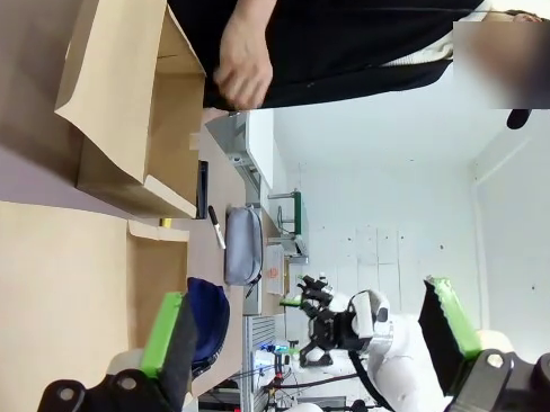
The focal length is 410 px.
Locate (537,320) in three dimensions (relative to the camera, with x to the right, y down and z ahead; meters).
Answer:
(1.902, 0.857, 2.479)

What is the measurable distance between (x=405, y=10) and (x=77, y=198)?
0.60 metres

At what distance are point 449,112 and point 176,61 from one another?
3201mm

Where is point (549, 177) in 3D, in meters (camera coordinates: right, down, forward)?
(1.928, -0.187, 2.420)

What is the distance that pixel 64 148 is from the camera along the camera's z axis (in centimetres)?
40.6

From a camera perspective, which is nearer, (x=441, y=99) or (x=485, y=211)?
(x=441, y=99)

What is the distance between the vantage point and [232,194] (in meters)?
1.11

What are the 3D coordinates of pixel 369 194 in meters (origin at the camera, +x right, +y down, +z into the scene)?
(0.970, -0.119, 4.139)

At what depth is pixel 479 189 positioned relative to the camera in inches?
147.48

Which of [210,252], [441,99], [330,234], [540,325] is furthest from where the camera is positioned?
[330,234]

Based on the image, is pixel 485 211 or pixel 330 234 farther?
pixel 330 234

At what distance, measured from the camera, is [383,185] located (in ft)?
13.56

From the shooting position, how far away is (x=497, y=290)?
10.507 feet

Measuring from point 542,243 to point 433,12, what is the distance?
255.8 centimetres

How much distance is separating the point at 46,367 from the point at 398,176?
415.7 cm

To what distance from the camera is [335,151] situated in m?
4.10

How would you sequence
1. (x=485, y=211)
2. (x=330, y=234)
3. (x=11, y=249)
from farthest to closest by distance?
(x=330, y=234) > (x=485, y=211) > (x=11, y=249)

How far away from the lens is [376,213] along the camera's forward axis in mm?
4065

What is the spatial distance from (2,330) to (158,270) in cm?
34.1

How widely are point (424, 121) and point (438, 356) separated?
367.0 cm

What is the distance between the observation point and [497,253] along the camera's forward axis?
3257 mm

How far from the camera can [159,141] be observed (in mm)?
628

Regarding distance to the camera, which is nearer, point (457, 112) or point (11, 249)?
point (11, 249)
